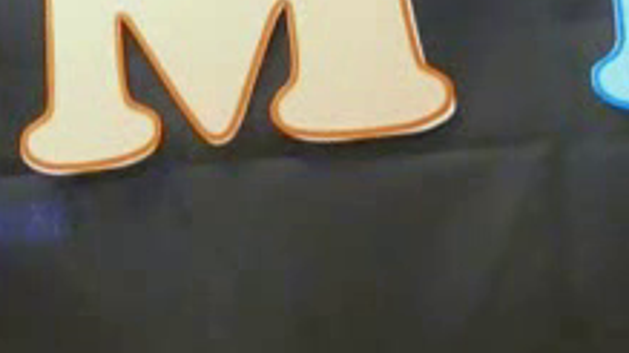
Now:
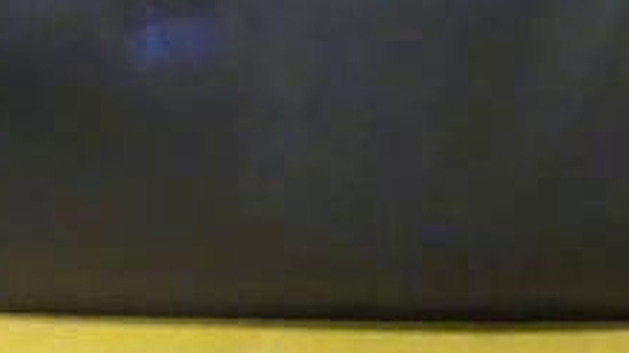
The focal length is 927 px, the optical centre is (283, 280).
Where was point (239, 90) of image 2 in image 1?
[168, 282]
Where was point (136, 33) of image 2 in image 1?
[75, 227]
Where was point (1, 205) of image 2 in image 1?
out of view
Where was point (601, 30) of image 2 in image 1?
[496, 227]
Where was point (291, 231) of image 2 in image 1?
out of view
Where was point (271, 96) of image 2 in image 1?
[197, 288]
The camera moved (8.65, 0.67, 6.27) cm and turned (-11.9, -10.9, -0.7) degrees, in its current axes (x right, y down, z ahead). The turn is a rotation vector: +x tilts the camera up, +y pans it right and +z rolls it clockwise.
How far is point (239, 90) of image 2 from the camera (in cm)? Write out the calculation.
In image 1: (168, 282)
Lens distortion: too large to triangulate
Depth by eye ≈ 70.8 cm
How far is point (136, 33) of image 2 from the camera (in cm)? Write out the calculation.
In image 1: (75, 227)
Lens distortion: too large to triangulate
Depth by eye ≈ 71.1 cm
